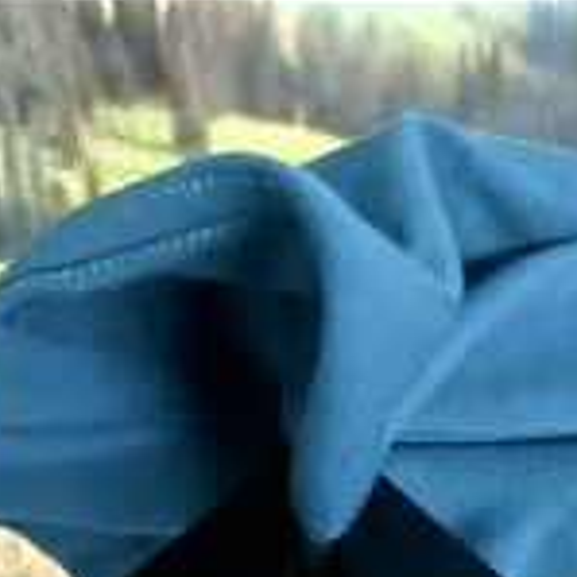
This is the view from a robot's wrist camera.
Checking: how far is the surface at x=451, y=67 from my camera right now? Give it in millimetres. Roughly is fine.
211 mm
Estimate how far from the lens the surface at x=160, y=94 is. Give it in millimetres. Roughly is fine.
207 mm
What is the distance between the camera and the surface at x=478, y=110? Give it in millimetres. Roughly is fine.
215 mm
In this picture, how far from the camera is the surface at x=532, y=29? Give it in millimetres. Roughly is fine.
212 mm
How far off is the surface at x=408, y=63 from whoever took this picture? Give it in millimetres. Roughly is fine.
210 mm
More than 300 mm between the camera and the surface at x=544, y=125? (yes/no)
no
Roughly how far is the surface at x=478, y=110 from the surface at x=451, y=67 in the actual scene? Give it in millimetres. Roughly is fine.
12 mm
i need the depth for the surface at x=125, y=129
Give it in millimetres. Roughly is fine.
208 mm
